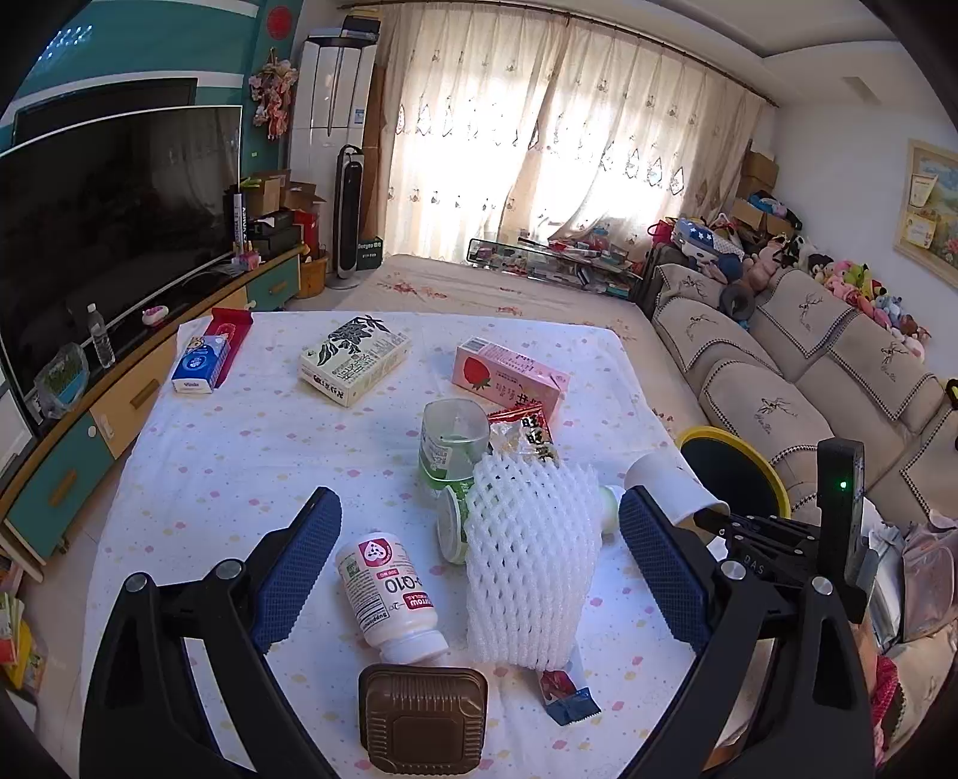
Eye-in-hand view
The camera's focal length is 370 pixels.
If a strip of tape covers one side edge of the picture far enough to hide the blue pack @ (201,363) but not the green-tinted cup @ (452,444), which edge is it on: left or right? left
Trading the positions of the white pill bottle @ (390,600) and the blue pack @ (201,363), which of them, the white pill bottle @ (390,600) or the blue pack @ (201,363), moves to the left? the white pill bottle
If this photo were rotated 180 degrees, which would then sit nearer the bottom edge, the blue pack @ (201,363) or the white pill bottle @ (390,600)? the blue pack
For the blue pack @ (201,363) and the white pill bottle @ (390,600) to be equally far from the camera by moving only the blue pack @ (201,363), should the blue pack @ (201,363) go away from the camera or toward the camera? toward the camera
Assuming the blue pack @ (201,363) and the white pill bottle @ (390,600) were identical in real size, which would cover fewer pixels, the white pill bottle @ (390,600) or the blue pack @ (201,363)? the blue pack
